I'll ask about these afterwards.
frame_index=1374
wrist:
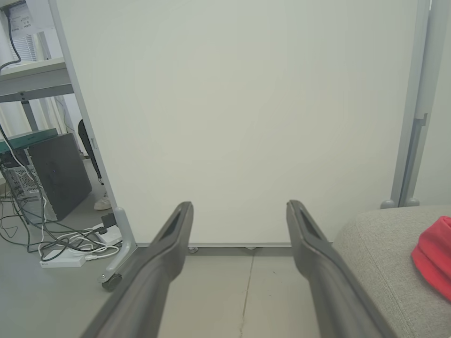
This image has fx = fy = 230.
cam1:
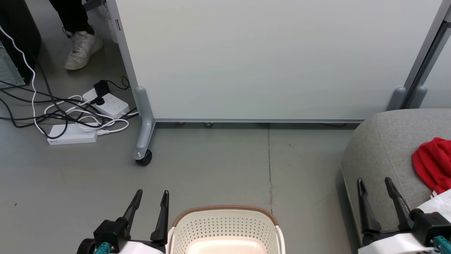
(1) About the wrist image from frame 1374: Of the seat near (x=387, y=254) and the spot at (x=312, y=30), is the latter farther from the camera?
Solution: yes
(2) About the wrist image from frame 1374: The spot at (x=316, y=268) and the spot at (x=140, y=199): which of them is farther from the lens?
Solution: spot at (x=140, y=199)
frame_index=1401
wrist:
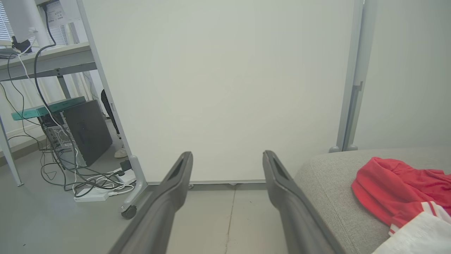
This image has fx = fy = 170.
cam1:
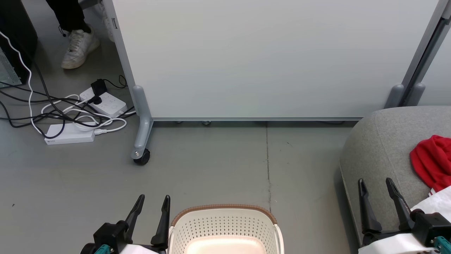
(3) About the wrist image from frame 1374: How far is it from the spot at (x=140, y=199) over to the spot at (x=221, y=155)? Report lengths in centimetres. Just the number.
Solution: 35
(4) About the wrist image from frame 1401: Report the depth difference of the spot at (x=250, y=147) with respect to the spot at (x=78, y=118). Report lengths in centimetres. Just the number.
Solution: -51
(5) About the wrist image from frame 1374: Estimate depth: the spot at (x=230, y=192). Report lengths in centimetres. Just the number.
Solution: 77
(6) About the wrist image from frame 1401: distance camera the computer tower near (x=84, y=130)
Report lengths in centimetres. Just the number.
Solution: 132
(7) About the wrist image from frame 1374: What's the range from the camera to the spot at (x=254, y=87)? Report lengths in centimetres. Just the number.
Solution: 63
